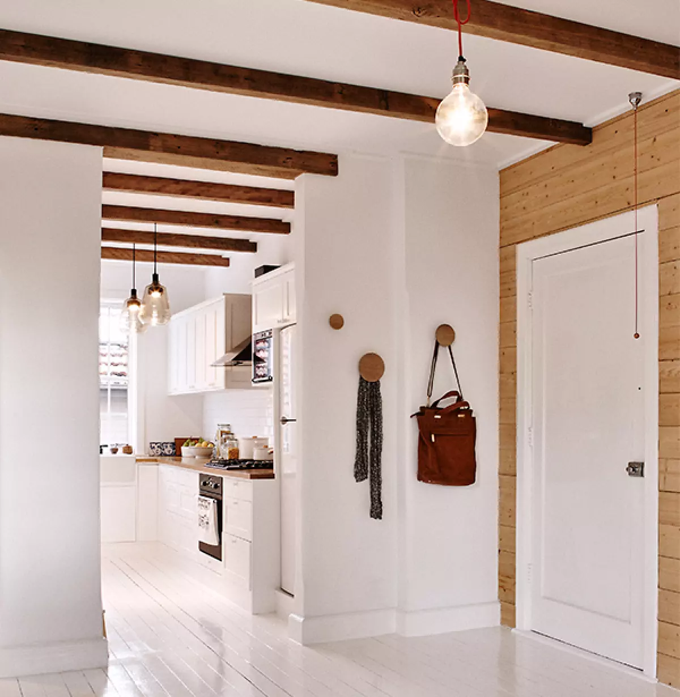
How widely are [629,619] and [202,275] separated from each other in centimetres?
649

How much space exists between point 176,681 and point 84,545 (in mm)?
868

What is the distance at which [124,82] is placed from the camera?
4.25m

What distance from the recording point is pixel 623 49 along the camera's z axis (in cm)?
370

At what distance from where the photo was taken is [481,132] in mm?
2533

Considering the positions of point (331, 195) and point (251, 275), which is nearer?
point (331, 195)

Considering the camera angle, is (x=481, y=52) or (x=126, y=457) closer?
(x=481, y=52)

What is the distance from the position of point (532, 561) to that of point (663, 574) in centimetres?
106

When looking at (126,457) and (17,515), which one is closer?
(17,515)

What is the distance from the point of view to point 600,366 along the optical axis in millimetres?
4727

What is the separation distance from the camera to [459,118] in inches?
99.3

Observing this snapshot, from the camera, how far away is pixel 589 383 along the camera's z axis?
480 cm

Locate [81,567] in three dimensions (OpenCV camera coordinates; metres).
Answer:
(-1.36, 1.16, 4.58)

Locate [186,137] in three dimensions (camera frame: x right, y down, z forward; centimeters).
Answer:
(-89, -122, 502)

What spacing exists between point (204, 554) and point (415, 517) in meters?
2.20

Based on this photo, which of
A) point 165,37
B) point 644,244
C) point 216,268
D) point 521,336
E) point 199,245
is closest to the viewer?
point 165,37

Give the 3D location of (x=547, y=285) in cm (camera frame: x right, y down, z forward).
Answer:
(124, -37, 518)

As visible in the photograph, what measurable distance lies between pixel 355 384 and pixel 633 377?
1651mm

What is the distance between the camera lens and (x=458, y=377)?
17.9 ft

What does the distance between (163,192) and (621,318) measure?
3.20 metres

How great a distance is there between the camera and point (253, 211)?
7.00 metres

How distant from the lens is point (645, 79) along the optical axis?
4227mm

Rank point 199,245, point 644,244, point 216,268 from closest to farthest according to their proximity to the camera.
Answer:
1. point 644,244
2. point 199,245
3. point 216,268
